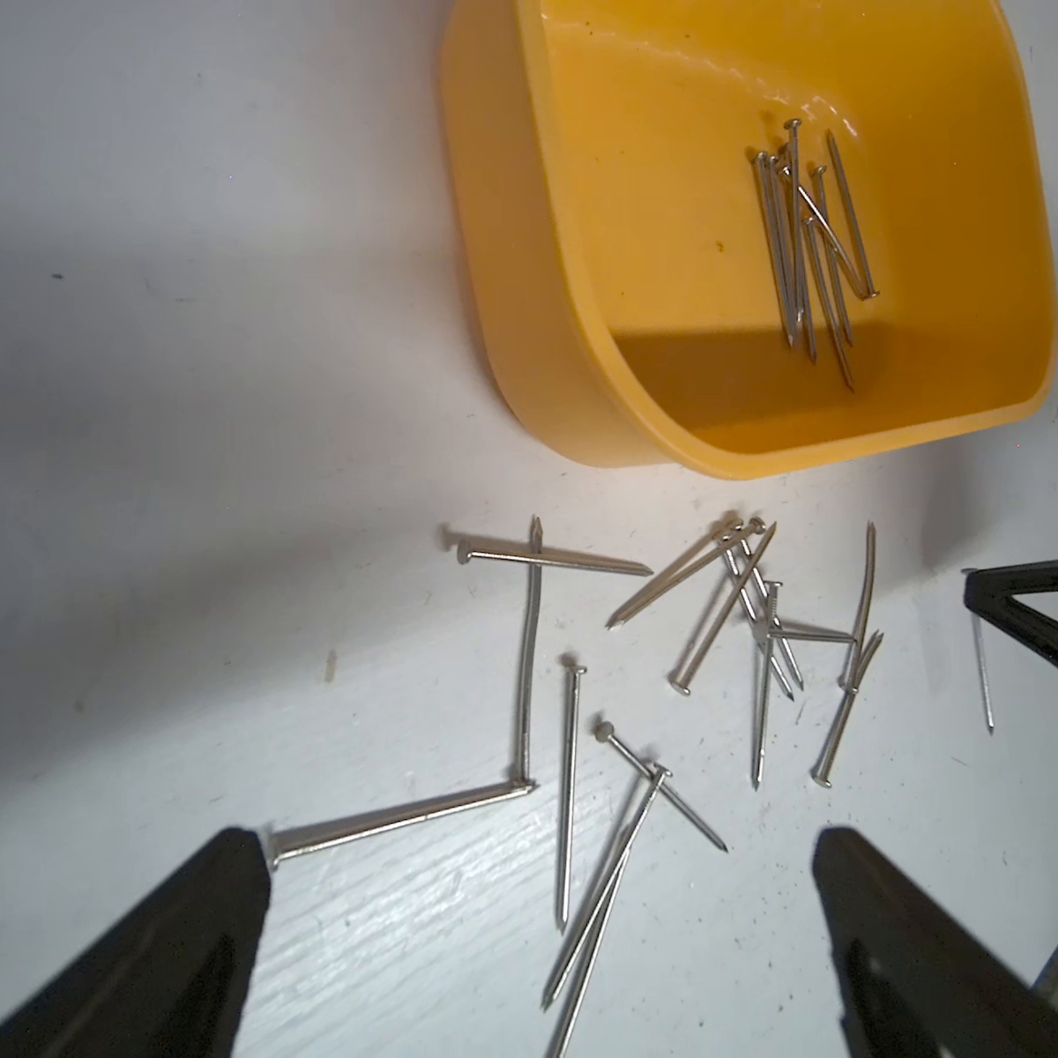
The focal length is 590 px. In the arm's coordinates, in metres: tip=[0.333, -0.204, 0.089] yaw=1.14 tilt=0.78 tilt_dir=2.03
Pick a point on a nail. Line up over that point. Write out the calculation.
Nail: at (604, 729)
Spot straight below the gripper: (396, 748)
Gap right in the image ~ 0.066 m
Gap up in the image ~ -0.003 m
Image right, in the arm's axes = (cos(yaw), sin(yaw)) = (cos(1.14), sin(1.14)) = (0.418, 0.909)
Image up, in the arm's axes = (-sin(yaw), cos(yaw)) = (-0.909, 0.418)
Move = gap right * image right + gap up * image up = 0.066 * (0.418, 0.909) + (-0.003) * (-0.909, 0.418) = (0.030, 0.059) m
Goal = tip + move = (0.333, -0.204) + (0.030, 0.059) = (0.363, -0.145) m
Length of the move = sqrt(0.030**2 + 0.059**2) = 0.066 m
Lined up already (within 0.02 m)? 0.066 >= 0.02, so no
